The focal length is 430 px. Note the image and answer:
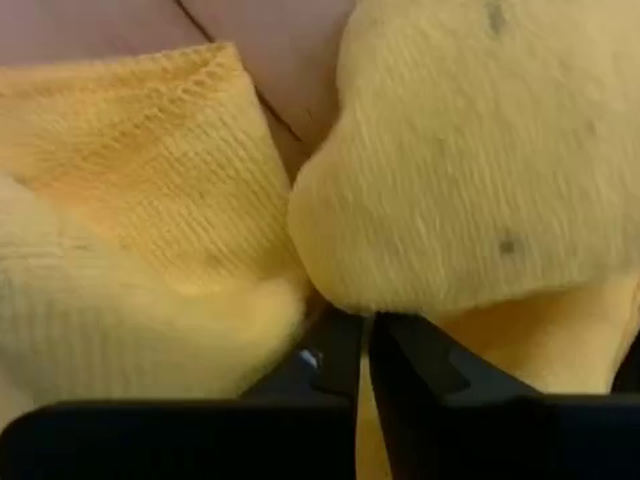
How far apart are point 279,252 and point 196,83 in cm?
4.0

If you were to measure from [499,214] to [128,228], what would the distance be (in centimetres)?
7.8

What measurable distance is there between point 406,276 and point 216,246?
0.042 m

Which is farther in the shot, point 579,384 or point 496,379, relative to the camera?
point 579,384

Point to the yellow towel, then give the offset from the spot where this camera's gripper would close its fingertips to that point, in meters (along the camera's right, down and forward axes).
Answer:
[366, 260], offset (-0.004, -0.014, -0.020)

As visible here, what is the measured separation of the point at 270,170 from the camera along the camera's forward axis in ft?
0.317

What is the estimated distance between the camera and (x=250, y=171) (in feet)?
0.314

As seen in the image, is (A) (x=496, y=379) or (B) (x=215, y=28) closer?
(A) (x=496, y=379)

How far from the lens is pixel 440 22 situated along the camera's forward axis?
8.1 centimetres

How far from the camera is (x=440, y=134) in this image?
82mm

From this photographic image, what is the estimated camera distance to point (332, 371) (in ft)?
0.217

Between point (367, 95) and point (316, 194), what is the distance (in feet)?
0.071

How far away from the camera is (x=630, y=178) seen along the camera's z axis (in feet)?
0.264

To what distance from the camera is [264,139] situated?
95 mm

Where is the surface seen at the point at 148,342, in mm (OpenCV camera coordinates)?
(-34, 20, 86)

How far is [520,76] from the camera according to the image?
0.259ft

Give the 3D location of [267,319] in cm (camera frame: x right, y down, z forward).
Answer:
(-1.1, 1.7, 9.2)
